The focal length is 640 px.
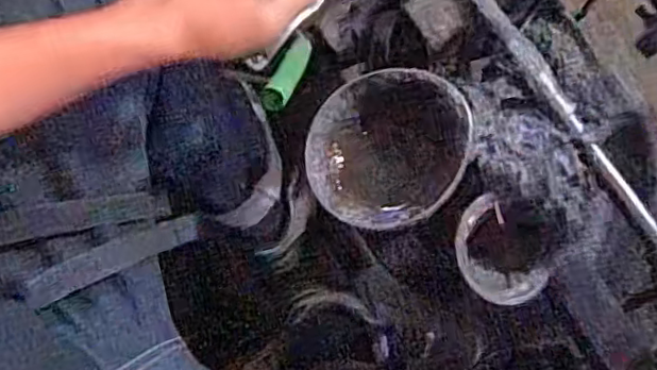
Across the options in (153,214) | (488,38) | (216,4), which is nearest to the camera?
(216,4)

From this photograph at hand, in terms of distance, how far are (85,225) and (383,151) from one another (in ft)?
0.78

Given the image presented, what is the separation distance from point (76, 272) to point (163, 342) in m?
0.09

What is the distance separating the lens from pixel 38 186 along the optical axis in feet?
1.58

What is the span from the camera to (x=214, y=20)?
0.41 meters

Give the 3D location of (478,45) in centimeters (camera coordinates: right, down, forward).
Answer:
(11.1, -10.4, 47.4)

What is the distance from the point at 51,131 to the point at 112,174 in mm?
57

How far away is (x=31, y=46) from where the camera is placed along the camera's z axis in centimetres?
40.7

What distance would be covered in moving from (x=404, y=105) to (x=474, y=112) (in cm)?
5.2

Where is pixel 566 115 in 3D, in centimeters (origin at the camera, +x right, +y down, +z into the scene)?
(17.0, -5.0, 45.9)

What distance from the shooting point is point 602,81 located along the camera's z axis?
585mm

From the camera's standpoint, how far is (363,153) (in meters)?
0.51

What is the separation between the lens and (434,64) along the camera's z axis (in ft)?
1.59

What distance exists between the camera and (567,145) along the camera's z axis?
456 millimetres

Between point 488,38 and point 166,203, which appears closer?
point 488,38

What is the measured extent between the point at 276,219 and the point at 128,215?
31.1 centimetres

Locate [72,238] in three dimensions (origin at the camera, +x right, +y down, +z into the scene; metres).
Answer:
(-0.194, 0.041, 0.486)

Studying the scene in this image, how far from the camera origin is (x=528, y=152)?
464mm

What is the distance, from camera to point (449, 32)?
18.93 inches

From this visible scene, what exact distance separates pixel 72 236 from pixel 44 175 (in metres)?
0.05

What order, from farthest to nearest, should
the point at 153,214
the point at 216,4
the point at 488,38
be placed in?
the point at 153,214 > the point at 488,38 > the point at 216,4

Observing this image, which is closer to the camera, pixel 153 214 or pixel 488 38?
pixel 488 38

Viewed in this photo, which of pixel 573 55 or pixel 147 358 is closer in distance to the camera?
pixel 147 358
